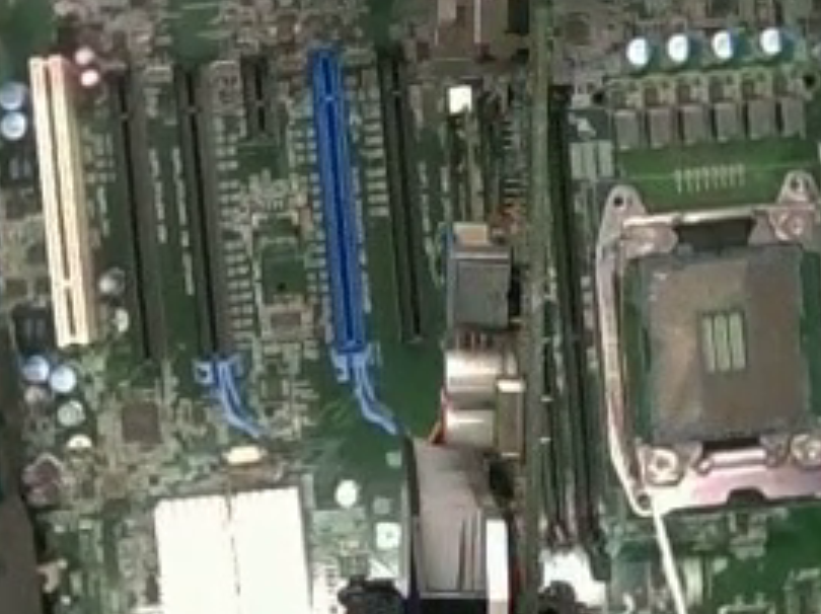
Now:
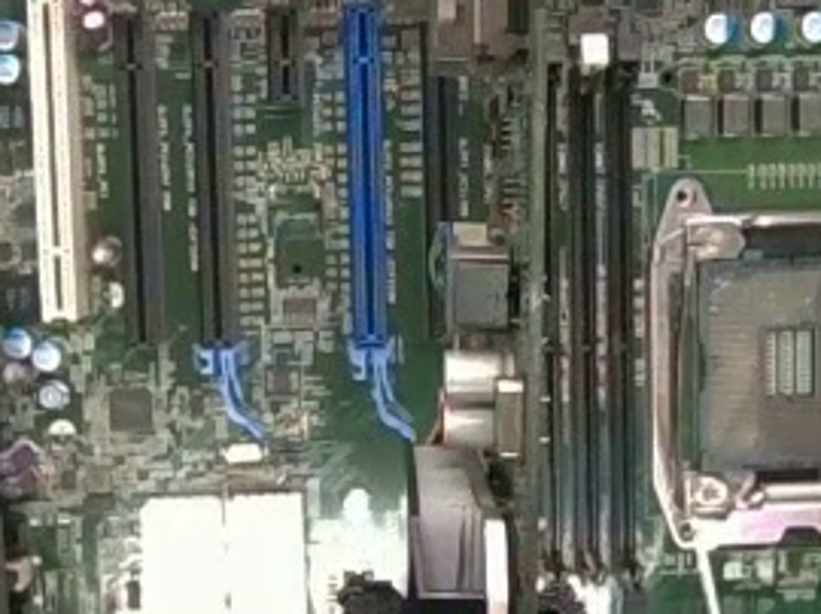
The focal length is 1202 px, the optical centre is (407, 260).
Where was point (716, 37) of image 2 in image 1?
[638, 59]
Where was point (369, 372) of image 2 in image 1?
[351, 374]
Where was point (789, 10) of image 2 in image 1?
[700, 31]
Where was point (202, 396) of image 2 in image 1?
[203, 406]
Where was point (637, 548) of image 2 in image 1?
[600, 517]
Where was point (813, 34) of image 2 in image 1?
[723, 51]
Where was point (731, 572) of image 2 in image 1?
[686, 535]
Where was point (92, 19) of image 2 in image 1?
[88, 77]
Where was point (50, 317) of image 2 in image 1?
[64, 343]
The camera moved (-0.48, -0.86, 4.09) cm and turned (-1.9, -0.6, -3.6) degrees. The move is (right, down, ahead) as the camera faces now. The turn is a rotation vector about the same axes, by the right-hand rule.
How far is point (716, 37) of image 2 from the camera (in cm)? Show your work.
Match in image 1: (638, 59)
Lens distortion: small
Without the rotation = (638, 59) rotated by (1.9, 0.6, 3.6) degrees = (666, 33)
Disparity in x = 666 - 716 = -50 px
Pixels from centre = 666 - 407 = 259 px
Depth = (focal length · move right - pixels from centre · move ahead) / disparity = (1202 · (-0.48) - 259 · 4.09) / (-50) = (-576.96 - 1059.31) / (-50) = -1636.27 / (-50) = 32.7 cm
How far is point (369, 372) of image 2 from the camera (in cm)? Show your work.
Match in image 1: (351, 374)
Lens distortion: small
Without the rotation = (351, 374) rotated by (1.9, 0.6, 3.6) degrees = (358, 331)
Disparity in y = 331 - 372 = -41 px
Pixels from centre = 331 - 260 = 71 px
Depth = (focal length · move down - pixels from centre · move ahead) / disparity = (1202 · (-0.86) - 71 · 4.09) / (-41) = (-1033.72 - 290.39) / (-41) = -1324.11 / (-41) = 32.3 cm
